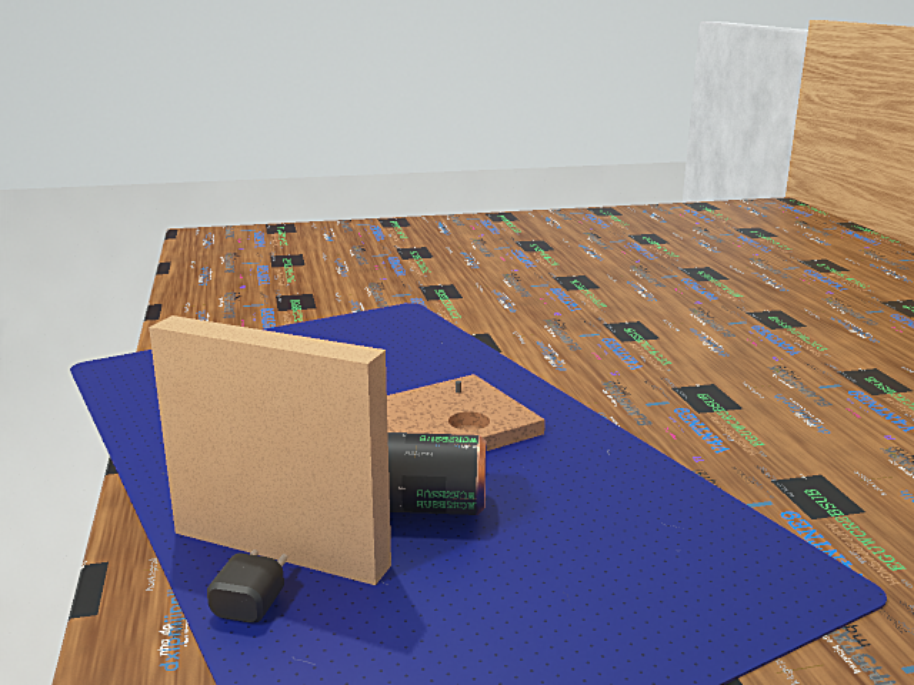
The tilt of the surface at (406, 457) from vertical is 52°.
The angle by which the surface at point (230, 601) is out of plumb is 0°.
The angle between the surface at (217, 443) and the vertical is 0°.
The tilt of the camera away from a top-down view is 68°.
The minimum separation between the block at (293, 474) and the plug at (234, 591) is 1 centimetre.
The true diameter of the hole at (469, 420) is 3 centimetres.
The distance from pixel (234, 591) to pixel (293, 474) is 7 centimetres.
